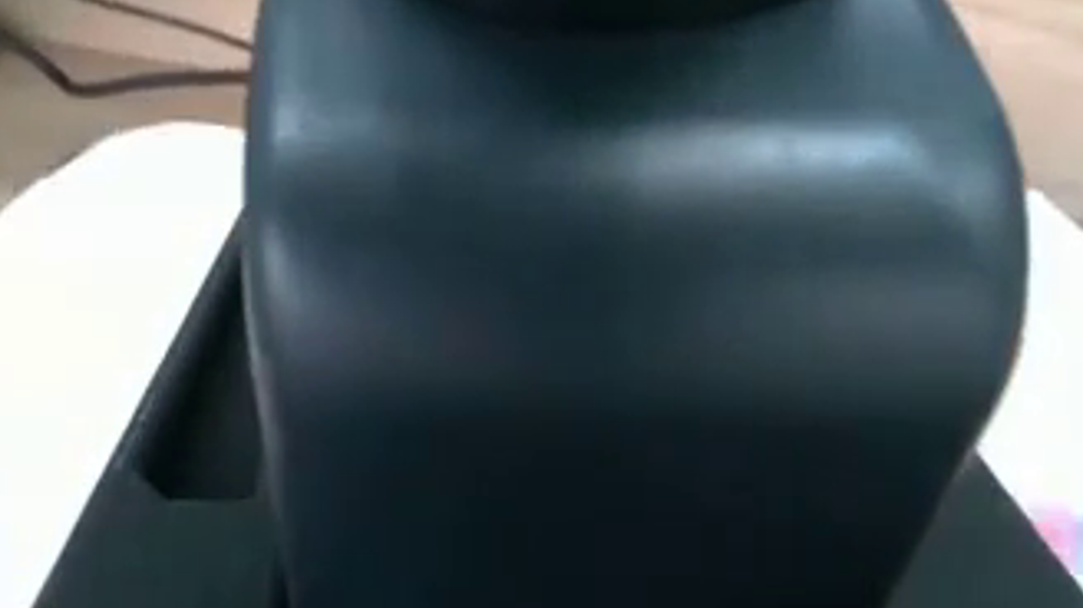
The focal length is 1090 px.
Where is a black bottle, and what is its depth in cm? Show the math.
Pixel: (638, 249)
Endpoints: (249, 170), (1018, 170)
Size in the image = 1018 - 249 = 769 px
Physical size: about 3.8 cm
Distance = focal length * physical size / size in the image = 1090 * 3.8 / 769 = 5.4 cm
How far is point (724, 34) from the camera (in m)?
0.055
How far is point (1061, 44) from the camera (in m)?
0.381
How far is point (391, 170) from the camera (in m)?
0.050
